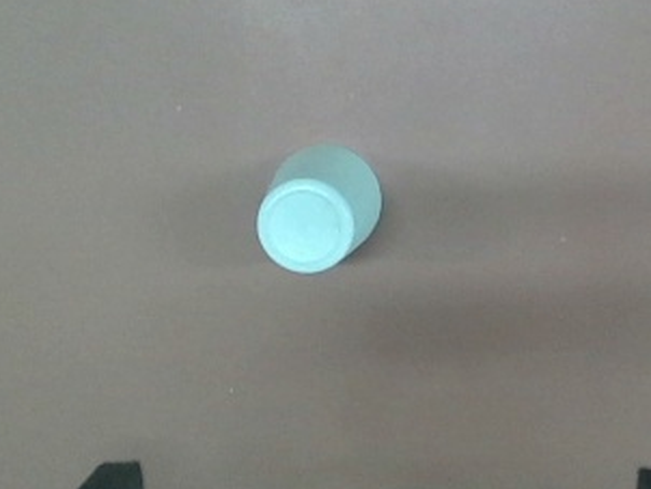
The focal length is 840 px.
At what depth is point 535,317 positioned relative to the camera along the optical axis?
0.57 metres

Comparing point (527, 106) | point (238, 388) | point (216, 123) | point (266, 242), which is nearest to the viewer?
point (266, 242)

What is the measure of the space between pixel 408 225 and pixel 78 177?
0.741ft

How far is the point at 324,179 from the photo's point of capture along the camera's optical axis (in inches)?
19.40

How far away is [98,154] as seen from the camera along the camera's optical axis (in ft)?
1.93

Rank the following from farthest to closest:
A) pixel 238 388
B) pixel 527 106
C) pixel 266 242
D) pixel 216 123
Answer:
1. pixel 238 388
2. pixel 216 123
3. pixel 527 106
4. pixel 266 242

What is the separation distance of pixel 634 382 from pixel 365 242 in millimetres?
214

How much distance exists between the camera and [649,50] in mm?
514

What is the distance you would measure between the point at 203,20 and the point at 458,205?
8.17 inches

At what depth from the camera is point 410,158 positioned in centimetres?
55.6

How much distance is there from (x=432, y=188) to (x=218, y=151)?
14.5cm

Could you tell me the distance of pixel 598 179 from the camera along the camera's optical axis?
21.25 inches

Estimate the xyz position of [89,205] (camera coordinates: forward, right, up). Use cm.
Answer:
(59.7, -15.8, 2.8)

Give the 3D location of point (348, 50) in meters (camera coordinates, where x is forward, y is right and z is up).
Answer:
(0.545, 0.015, 0.128)

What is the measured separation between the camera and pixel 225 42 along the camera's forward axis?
55.6 centimetres

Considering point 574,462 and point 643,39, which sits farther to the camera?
point 574,462

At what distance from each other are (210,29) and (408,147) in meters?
0.15

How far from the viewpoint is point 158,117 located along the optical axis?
22.64 inches

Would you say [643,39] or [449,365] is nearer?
[643,39]

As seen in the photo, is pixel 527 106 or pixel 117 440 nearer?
pixel 527 106

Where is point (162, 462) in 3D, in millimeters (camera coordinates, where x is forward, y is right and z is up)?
(638, -114, -156)

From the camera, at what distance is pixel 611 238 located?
1.797 ft

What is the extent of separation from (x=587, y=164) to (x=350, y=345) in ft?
0.68
